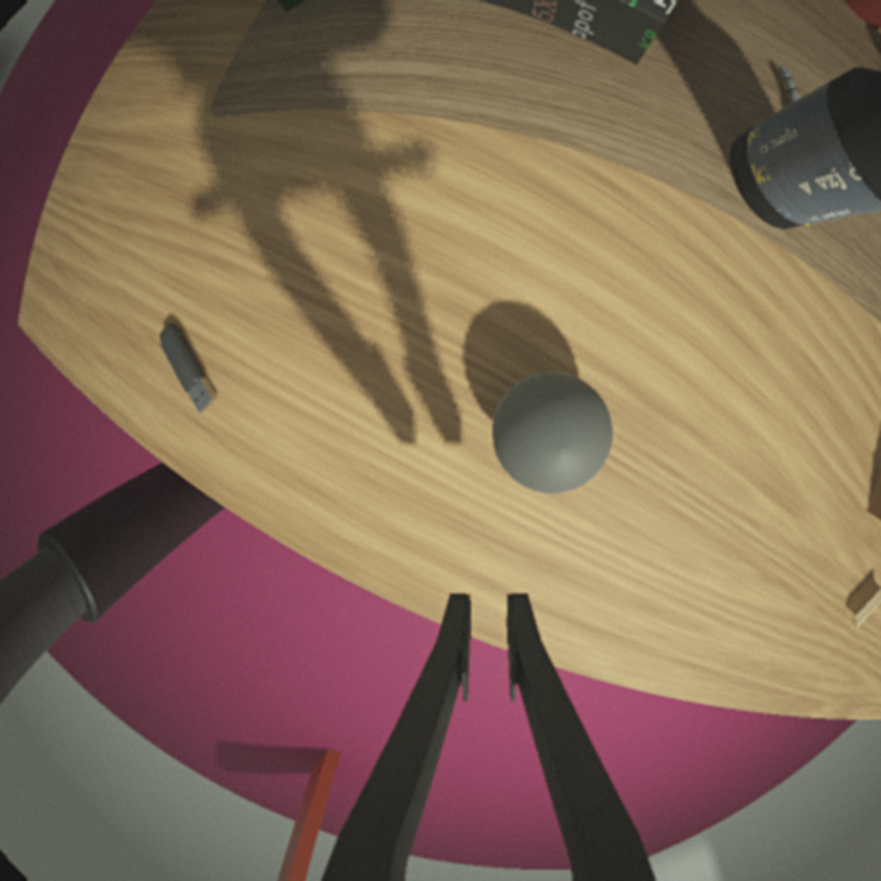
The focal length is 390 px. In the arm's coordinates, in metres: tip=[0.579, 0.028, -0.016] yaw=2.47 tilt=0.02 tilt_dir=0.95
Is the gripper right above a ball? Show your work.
Ball: pixel (551, 432)
Going straight down, the gripper lands at: (488, 527)
Offset right in the image ≈ 0.020 m
Offset up in the image ≈ 0.055 m
Image right, in the arm's axes = (cos(yaw), sin(yaw)) = (cos(2.47), sin(2.47)) = (-0.783, 0.622)
Image up, in the arm's axes = (-sin(yaw), cos(yaw)) = (-0.622, -0.783)
Move = offset right × image right + offset up × image up = 0.020 × (-0.783, 0.622) + 0.055 × (-0.622, -0.783) = (-0.050, -0.031) m
Goal = tip + move = (0.579, 0.028) + (-0.050, -0.031) = (0.529, -0.003) m
Distance to move = √((-0.050)² + (-0.031)²) = 0.059 m
Lined up (within 0.02 m)? 0.059 ≥ 0.02, so no
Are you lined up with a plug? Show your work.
Plug: pixel (186, 368)
Going straight down, the gripper lands at: (488, 527)
Offset right in the image ≈ -0.137 m
Offset up in the image ≈ 0.080 m
Image right, in the arm's axes = (cos(yaw), sin(yaw)) = (cos(2.47), sin(2.47)) = (-0.783, 0.622)
Image up, in the arm's axes = (-sin(yaw), cos(yaw)) = (-0.622, -0.783)
Move = offset right × image right + offset up × image up = -0.137 × (-0.783, 0.622) + 0.080 × (-0.622, -0.783) = (0.058, -0.148) m
Goal = tip + move = (0.579, 0.028) + (0.058, -0.148) = (0.637, -0.120) m
Distance to move = √(0.058² + (-0.148)²) = 0.159 m
Lined up (within 0.02 m)? 0.159 ≥ 0.02, so no
